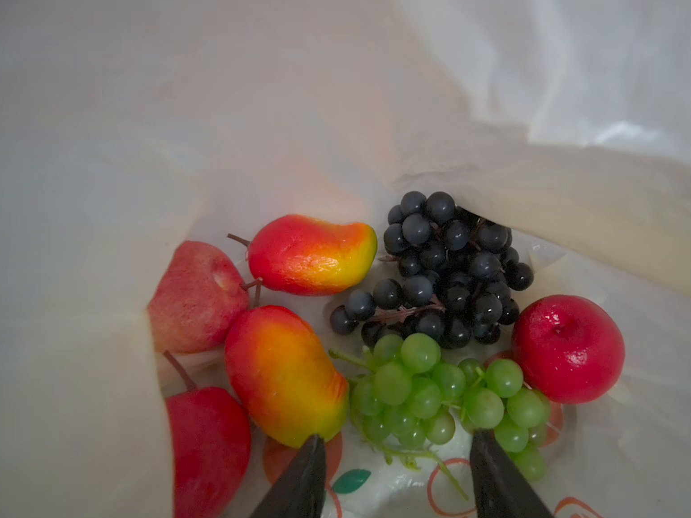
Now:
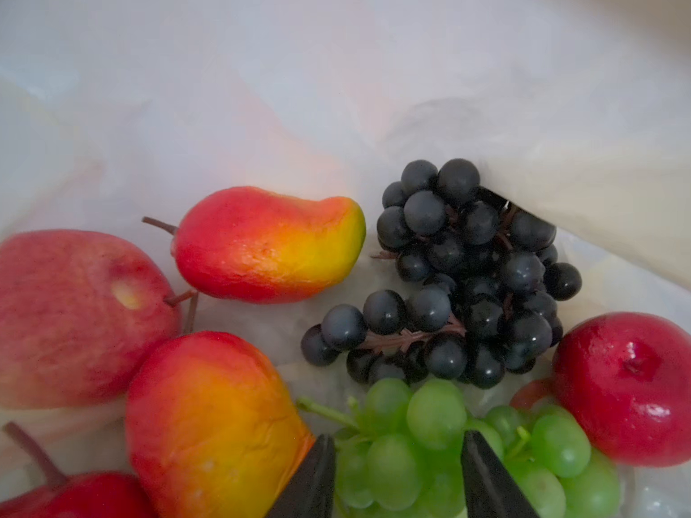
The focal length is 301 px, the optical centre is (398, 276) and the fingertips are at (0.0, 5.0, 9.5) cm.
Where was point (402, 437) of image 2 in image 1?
[396, 363]
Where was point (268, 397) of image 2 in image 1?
[311, 344]
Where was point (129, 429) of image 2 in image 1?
[229, 361]
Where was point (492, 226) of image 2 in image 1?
[464, 236]
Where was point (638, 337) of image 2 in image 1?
[562, 309]
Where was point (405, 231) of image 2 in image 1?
[403, 241]
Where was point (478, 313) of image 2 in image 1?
[452, 294]
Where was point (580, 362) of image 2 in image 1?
[524, 329]
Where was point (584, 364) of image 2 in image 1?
[526, 329]
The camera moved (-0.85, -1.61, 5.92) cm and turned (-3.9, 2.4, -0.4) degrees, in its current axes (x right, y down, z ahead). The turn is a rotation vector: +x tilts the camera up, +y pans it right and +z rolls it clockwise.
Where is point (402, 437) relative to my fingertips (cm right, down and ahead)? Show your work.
Same point in image 1: (396, 363)
Lens distortion: small
Without the rotation = (396, 363) rotated by (3.9, -2.4, 0.4) degrees = (383, 341)
Parallax in y = 341 - 437 = -96 px
Pixels from centre = 341 - 276 = 65 px
Depth = (focal length * move down - pixels from centre * move ahead) / parallax = (301 * (-1.61) - 65 * 5.92) / (-96) = (-484.61 - 384.8) / (-96) = -869.41 / (-96) = 9.1 cm
Right of the camera ~ 0.1 cm
Down from the camera ~ 4.5 cm
Offset = (right, down, depth) - fingertips = (0.1, 4.5, 9.1) - (0.0, 5.0, 9.5) = (0.1, -0.5, -0.4) cm
Between the fingers? yes
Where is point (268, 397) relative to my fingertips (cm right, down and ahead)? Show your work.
Same point in image 1: (311, 344)
Lens distortion: small
Without the rotation = (311, 344) rotated by (3.9, -2.4, 0.4) degrees = (298, 323)
Parallax in y = 323 - 397 = -74 px
Pixels from centre = 323 - 276 = 47 px
Depth = (focal length * move down - pixels from centre * move ahead) / parallax = (301 * (-1.61) - 47 * 5.92) / (-74) = (-484.61 - 278.24) / (-74) = -762.85 / (-74) = 10.3 cm
Right of the camera ~ -4.4 cm
Down from the camera ~ 3.9 cm
Offset = (right, down, depth) - fingertips = (-4.4, 3.9, 10.3) - (0.0, 5.0, 9.5) = (-4.4, -1.1, 0.8) cm
Between the fingers? maybe
